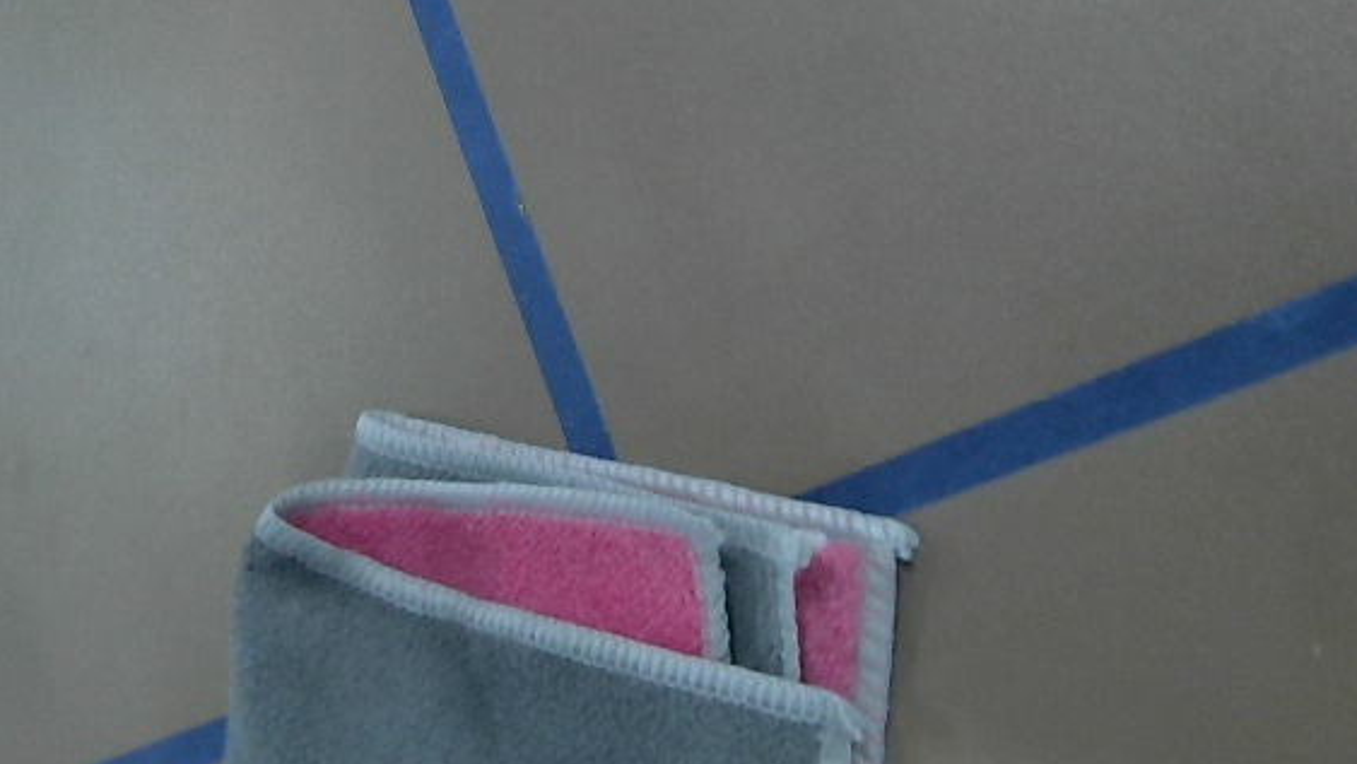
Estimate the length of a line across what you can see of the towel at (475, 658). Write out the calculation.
Physical size: about 13.4 cm
Opposite edges: (235, 641), (886, 689)
Apparent size = sqrt((886 - 235)^2 + (689 - 641)^2) = 653 px
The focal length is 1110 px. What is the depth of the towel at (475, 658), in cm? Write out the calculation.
Depth = focal length * physical size / apparent size = 1110 * 13.4 / 653 = 22.8 cm
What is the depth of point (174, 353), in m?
0.294
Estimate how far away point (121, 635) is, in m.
0.294
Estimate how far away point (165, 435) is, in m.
0.293
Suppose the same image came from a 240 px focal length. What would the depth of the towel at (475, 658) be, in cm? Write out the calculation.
Depth = focal length * physical size / apparent size = 240 * 13.4 / 653 = 4.9 cm
